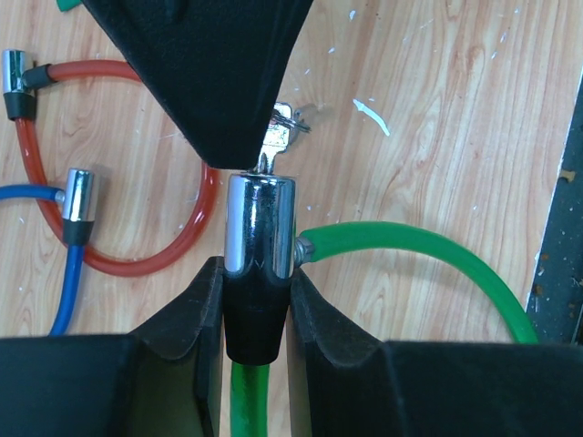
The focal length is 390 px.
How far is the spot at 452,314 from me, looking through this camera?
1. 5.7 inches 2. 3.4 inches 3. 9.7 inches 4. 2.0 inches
3.
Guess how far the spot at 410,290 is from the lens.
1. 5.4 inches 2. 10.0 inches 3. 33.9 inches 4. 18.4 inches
2.
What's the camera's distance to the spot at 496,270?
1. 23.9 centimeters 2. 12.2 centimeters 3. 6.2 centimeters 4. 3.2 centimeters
1.
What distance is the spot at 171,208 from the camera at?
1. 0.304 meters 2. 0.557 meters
1.
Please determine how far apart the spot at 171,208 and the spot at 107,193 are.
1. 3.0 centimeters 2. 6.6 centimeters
2.
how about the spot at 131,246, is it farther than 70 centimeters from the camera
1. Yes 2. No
2.
